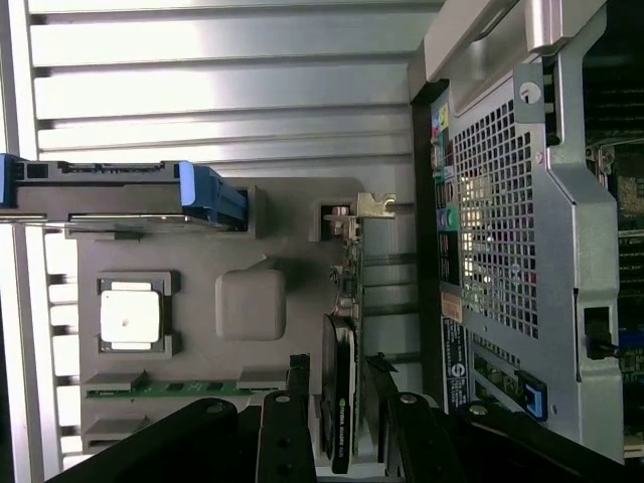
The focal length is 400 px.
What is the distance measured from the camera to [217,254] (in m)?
0.304

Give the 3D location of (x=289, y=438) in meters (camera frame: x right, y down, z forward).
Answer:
(-0.007, 0.042, 0.085)

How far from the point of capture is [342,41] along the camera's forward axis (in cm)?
30.8

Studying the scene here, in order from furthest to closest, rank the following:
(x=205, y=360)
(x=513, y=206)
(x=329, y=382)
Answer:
1. (x=205, y=360)
2. (x=329, y=382)
3. (x=513, y=206)

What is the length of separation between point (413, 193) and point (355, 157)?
2.10 inches

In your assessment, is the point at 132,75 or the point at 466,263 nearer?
the point at 466,263

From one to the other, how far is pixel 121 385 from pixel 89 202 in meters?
0.179

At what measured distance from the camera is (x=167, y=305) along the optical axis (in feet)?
0.973

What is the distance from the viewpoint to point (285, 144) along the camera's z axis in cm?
30.9

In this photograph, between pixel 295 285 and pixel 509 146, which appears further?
pixel 295 285

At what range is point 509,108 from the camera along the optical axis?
7.36 inches

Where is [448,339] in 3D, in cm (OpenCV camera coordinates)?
(9.6, 7.1, 29.9)

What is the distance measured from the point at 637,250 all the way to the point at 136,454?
358 mm

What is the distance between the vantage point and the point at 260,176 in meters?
0.310

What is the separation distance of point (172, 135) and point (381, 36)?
18.1cm

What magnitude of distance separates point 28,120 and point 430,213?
1.038 ft

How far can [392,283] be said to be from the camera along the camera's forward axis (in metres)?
0.314

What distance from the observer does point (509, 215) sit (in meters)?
0.193

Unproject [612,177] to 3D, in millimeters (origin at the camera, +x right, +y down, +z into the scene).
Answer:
(221, -52, 297)

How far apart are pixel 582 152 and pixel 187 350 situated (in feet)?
0.921

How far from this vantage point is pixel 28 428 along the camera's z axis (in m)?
0.308

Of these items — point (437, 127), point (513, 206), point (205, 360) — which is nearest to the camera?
point (513, 206)
